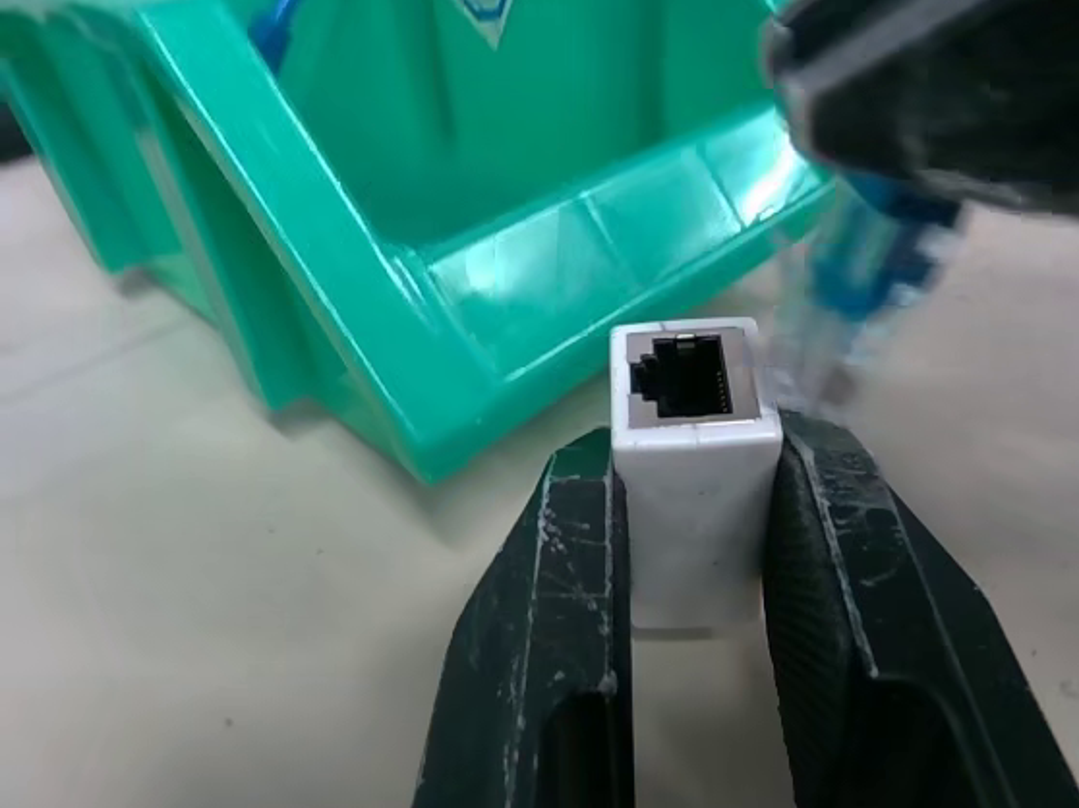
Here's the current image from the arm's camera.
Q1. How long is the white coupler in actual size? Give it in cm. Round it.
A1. 4 cm

